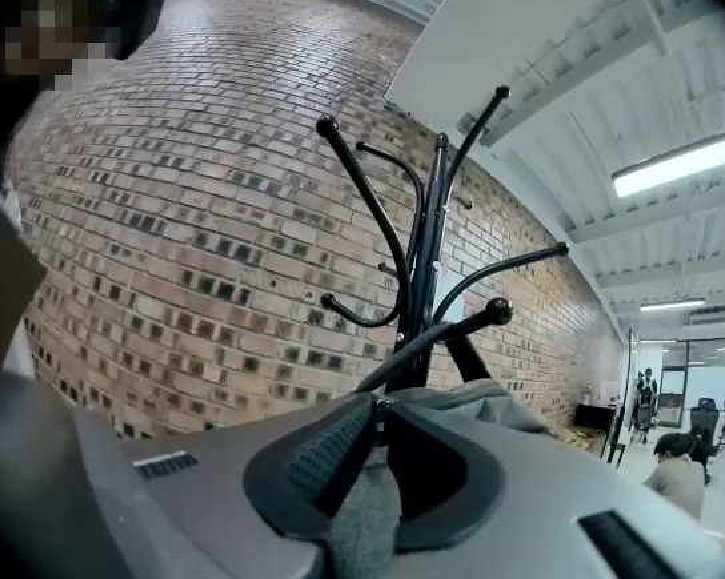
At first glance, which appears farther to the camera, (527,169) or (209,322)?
(527,169)

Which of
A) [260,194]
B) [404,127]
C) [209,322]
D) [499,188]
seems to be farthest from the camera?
[499,188]

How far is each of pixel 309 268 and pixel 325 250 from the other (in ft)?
0.257

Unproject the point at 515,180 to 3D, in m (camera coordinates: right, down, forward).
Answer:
(1.083, -0.814, 1.124)

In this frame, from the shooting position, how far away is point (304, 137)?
67.7 centimetres

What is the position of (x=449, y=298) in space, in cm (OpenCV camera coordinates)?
(11.1, 1.1, 24.1)

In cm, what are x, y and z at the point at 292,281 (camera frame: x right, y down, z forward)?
(-21.5, -2.5, 60.3)

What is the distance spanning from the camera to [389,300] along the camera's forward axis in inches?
27.18

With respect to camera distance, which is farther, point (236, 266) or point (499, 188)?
point (499, 188)

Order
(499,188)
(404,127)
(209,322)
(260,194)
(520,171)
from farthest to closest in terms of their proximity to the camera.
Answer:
(520,171) > (499,188) > (404,127) > (260,194) > (209,322)

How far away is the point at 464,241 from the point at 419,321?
2.556ft

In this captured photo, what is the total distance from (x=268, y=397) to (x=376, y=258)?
0.566 metres

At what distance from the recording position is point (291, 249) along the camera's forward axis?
2.012 feet

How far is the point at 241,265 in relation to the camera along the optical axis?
56.1 cm

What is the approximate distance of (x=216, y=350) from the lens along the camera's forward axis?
0.503m

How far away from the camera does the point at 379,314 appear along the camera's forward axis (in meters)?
0.670

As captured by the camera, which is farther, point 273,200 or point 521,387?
point 521,387

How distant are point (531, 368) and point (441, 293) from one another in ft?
2.770

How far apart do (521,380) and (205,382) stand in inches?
56.97

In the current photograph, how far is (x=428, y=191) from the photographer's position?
0.961 feet

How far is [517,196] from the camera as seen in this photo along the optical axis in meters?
1.097

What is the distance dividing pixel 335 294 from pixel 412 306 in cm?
42.7

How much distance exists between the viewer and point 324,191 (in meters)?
0.674
